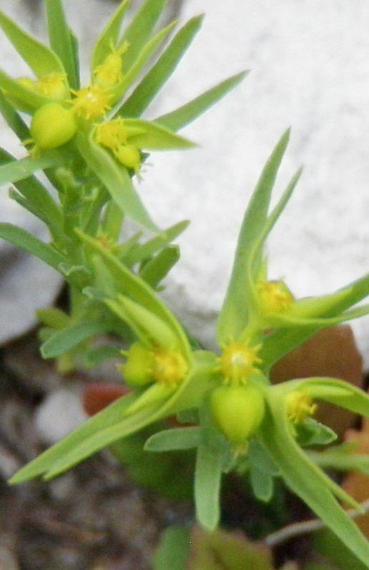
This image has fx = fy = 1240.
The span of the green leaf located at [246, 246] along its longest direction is 1.2 centimetres.
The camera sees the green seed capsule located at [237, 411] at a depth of 6.0 centimetres.
